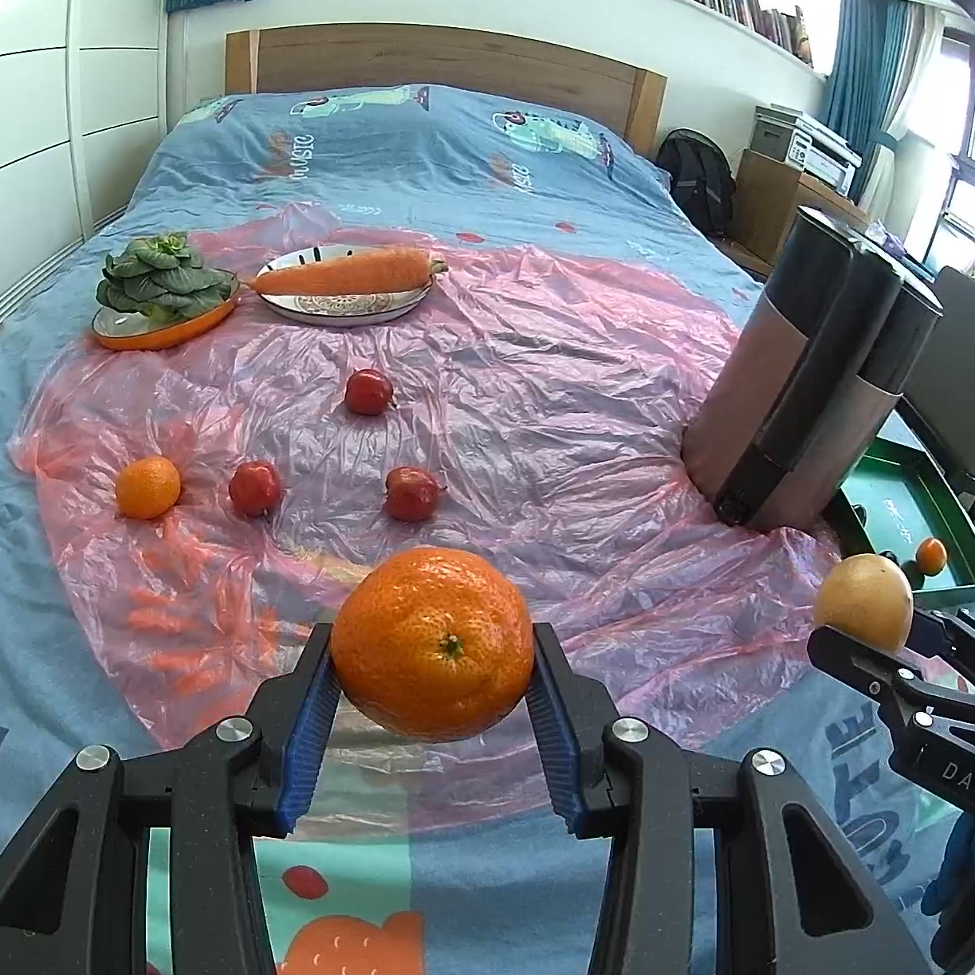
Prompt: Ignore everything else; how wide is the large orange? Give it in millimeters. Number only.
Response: 41

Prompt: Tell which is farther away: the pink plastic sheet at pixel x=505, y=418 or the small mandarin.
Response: pink plastic sheet

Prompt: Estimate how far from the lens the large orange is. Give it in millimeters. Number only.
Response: 91

